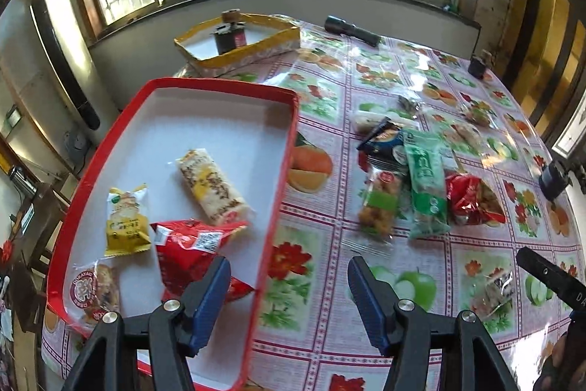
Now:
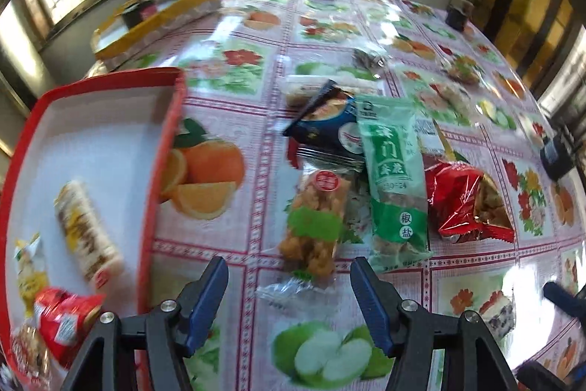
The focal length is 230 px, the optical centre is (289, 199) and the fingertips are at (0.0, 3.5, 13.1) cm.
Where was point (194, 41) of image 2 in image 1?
[283, 72]
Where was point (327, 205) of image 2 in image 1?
[387, 192]
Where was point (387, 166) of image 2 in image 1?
[422, 171]
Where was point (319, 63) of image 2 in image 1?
[375, 104]
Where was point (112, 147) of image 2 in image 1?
[231, 135]
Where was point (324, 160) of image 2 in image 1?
[383, 166]
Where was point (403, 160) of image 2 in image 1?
[431, 169]
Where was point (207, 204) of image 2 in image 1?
[309, 184]
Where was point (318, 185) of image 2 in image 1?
[382, 179]
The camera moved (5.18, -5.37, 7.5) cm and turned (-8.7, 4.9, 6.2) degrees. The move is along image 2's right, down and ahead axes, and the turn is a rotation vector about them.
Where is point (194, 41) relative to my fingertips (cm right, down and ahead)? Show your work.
In image 1: (283, 72)
Lens distortion: too large to triangulate
Depth ≈ 20.0 cm
Right of the camera ≈ -10.8 cm
Down from the camera ≈ -18.0 cm
Offset = (right, down, depth) − fingertips = (-10.8, -18.0, 20.0) − (0.0, 3.5, 13.1) = (-10.8, -21.5, 6.9) cm
Would the fingertips close on that exact spot? no
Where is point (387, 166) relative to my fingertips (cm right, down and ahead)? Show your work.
In image 1: (422, 171)
Lens distortion: too large to triangulate
Depth ≈ 13.9 cm
Right of the camera ≈ 6.4 cm
Down from the camera ≈ -2.1 cm
Offset = (right, down, depth) − fingertips = (6.4, -2.1, 13.9) − (0.0, 3.5, 13.1) = (6.4, -5.6, 0.8) cm
Would the fingertips close on that exact spot? no
